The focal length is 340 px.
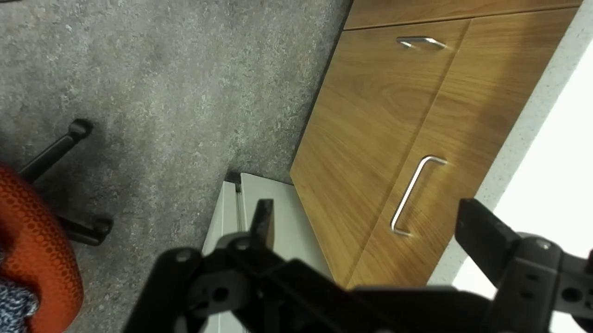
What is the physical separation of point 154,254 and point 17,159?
0.519 m

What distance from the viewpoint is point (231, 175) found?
3.822 feet

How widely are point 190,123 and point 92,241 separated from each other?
0.497 meters

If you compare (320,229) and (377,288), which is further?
(320,229)

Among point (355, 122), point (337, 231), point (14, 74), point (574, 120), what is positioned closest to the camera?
point (574, 120)

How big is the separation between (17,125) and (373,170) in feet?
3.538

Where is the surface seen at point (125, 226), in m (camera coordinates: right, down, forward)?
(-0.598, 0.209, 1.183)

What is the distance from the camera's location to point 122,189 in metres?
1.137

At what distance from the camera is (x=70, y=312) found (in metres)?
0.761

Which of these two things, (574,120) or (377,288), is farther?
(574,120)

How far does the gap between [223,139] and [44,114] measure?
528 mm

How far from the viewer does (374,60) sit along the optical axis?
683 mm

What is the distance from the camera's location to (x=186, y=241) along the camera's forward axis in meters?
1.230

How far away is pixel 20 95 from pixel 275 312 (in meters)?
1.230

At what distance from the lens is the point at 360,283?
508 mm

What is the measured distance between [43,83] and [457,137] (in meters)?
1.124

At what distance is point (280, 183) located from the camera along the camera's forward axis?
3.770ft

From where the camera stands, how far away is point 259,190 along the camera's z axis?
3.423 ft

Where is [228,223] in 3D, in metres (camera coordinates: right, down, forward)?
(-0.167, 0.137, 0.823)

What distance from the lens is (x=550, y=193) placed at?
0.993 feet

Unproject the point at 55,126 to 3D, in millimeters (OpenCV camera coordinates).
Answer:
(-738, -125, 1038)

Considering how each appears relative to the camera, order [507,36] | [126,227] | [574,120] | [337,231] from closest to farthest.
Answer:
[574,120]
[507,36]
[337,231]
[126,227]

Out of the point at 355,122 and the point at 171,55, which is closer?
the point at 355,122
